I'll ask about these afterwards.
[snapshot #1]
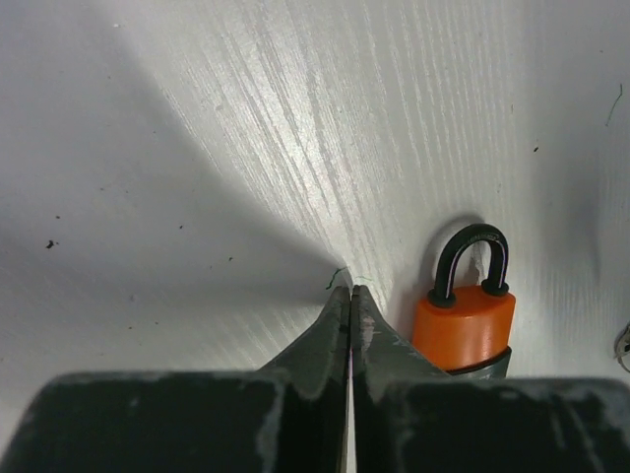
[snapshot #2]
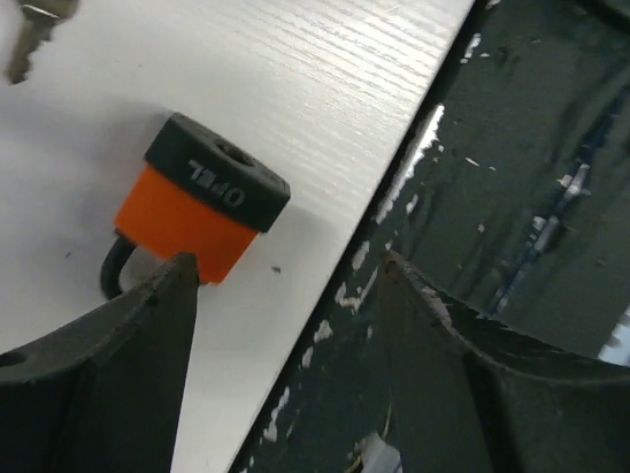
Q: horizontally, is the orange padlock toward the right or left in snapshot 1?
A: right
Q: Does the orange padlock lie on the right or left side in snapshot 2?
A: left
